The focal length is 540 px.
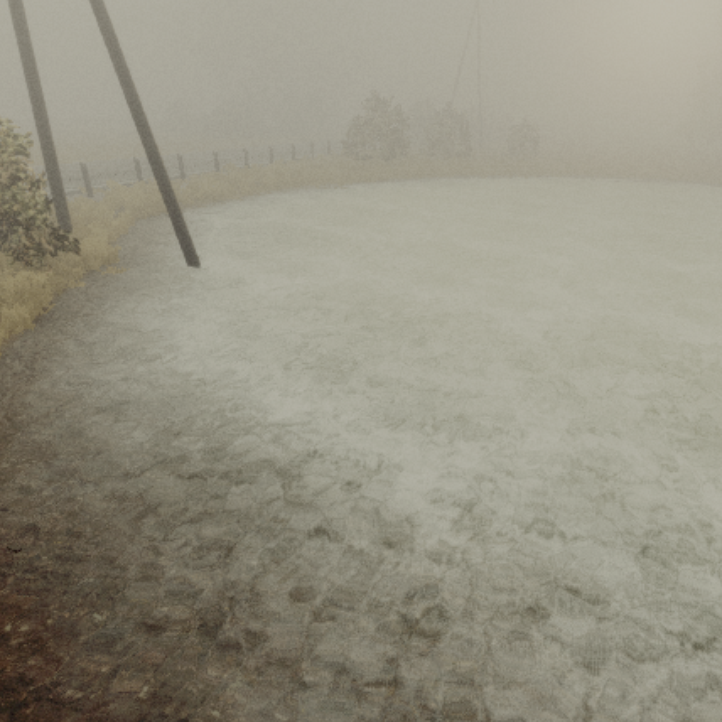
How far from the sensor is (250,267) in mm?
13017

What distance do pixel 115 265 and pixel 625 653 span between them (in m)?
12.4

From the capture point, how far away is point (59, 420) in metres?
6.42

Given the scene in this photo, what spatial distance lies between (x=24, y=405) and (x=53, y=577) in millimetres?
3209

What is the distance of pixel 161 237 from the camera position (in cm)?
1551

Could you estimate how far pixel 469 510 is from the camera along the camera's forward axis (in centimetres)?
499

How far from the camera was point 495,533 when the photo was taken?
4675 mm

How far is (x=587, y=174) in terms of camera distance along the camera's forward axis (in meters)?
33.2

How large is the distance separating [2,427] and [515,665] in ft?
19.3

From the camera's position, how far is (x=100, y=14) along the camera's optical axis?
11.3m

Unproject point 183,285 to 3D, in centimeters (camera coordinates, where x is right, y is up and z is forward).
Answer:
(-356, 146, 1147)

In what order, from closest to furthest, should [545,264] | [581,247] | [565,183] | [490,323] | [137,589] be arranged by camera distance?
[137,589] → [490,323] → [545,264] → [581,247] → [565,183]

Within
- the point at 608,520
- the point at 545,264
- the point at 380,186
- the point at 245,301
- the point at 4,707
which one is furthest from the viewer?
the point at 380,186

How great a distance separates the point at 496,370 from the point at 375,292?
165 inches

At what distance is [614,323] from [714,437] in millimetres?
4222

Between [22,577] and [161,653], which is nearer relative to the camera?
[161,653]

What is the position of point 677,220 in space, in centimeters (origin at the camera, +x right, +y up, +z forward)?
(1242, 545, 2089)

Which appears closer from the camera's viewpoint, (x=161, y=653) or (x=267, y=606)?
(x=161, y=653)

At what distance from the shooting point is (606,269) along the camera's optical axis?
45.7 feet

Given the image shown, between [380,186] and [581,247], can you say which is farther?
[380,186]

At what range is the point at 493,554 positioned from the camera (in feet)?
14.6

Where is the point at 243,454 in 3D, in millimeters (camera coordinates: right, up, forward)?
(-1238, -1026, 5832)

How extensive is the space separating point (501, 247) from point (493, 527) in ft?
41.3
